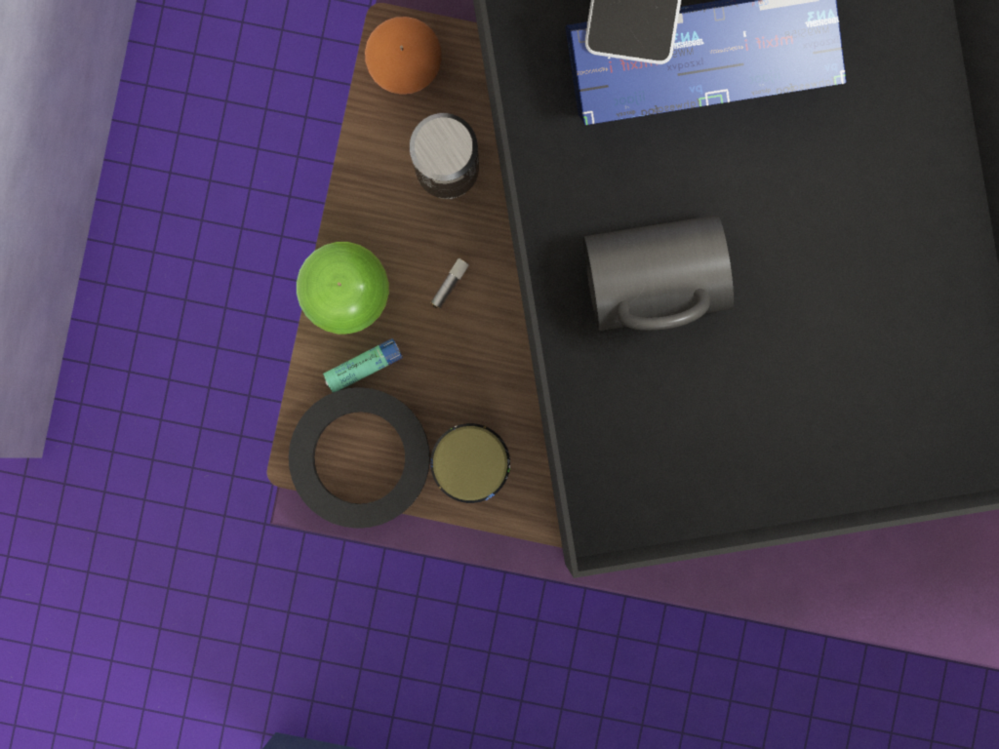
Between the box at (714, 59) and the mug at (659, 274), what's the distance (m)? 0.18 m
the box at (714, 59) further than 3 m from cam no
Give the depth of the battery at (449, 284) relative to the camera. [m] 1.91 m
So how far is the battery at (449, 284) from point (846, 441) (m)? 0.35 m
